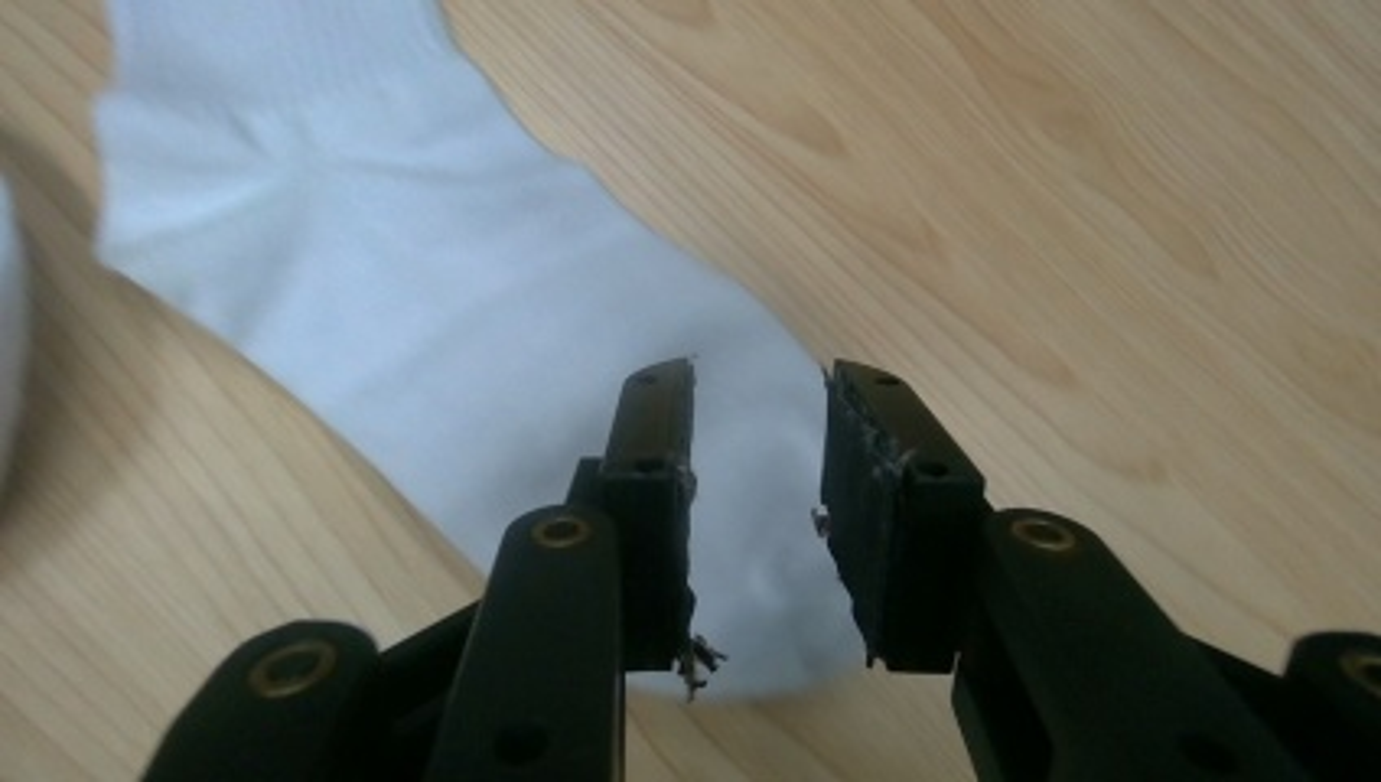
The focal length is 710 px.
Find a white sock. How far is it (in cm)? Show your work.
Location: (346, 216)
Edge pixels: (378, 463), (600, 191)
Size in the image = √((600 − 378)² + (463 − 191)²) = 351 px
True size ≈ 8.1 cm
Depth = focal length × true size ÷ size in the image = 710 × 8.1 ÷ 351 = 16.4 cm
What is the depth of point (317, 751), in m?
0.049
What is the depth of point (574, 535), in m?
0.074
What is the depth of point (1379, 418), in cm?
19.6
